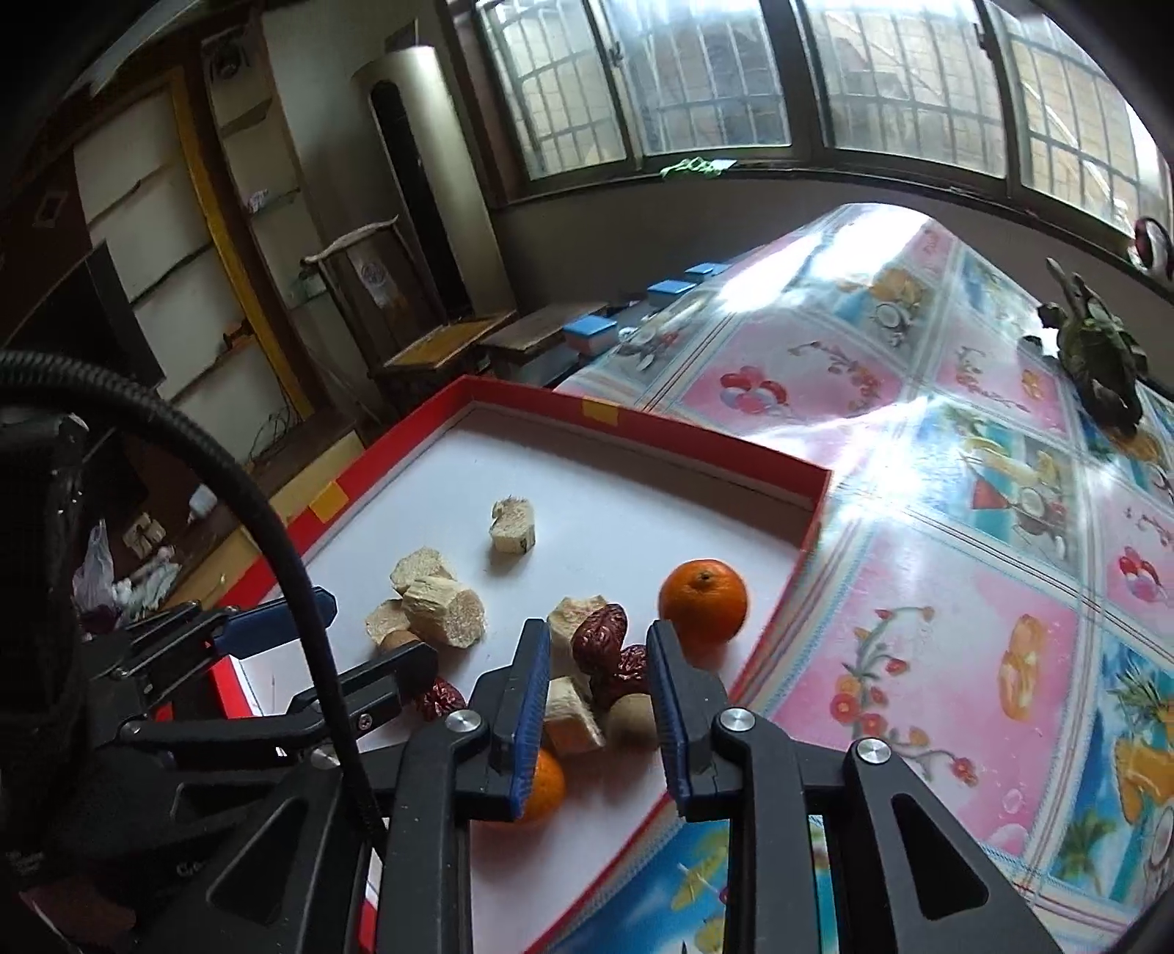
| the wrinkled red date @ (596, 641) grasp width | 17 mm. |
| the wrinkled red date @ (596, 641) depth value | 151 mm. |
